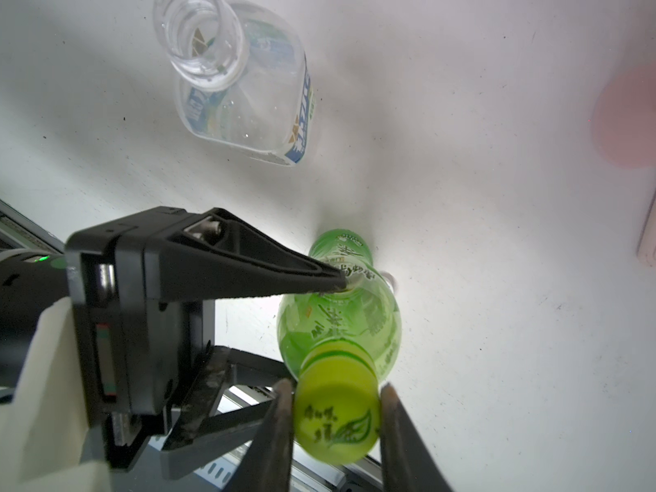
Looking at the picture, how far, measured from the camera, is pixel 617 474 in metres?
0.339

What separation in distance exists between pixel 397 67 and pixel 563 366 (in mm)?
363

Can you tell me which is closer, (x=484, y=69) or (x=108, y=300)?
(x=108, y=300)

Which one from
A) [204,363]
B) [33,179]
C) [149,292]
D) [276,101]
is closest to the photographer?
[149,292]

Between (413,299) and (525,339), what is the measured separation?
137 millimetres

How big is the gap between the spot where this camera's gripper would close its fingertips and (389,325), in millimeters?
53

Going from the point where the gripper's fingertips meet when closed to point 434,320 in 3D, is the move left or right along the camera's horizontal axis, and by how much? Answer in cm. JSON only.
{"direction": "right", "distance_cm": 12.0}

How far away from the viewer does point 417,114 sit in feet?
0.909

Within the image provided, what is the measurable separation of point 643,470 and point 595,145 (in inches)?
15.05

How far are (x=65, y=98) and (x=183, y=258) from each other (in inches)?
12.82

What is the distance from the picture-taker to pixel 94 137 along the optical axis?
0.295m

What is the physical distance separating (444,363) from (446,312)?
0.060 metres

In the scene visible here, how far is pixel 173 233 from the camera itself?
10.5 centimetres

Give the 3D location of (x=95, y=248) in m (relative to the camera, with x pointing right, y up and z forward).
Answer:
(-0.081, -0.001, 0.097)

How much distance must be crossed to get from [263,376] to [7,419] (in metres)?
0.111

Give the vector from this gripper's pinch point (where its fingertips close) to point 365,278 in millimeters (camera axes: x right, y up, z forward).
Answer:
(18, 34, 49)

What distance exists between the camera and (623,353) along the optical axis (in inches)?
12.26

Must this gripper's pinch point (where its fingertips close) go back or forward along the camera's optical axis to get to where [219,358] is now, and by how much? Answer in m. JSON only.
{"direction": "forward", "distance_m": 0.072}

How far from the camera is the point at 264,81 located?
0.133 m

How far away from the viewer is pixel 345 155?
0.287 meters

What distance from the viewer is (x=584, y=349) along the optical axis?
0.312m

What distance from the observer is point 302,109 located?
0.170m

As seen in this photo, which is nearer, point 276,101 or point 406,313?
point 276,101

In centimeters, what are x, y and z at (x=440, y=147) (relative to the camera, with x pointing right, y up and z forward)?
(11.7, 9.4, 28.2)

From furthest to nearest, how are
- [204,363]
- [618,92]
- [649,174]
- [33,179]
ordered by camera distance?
[33,179]
[649,174]
[618,92]
[204,363]

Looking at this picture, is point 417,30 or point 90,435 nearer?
point 90,435

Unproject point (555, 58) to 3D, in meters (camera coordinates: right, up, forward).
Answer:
(0.222, 0.171, 0.263)
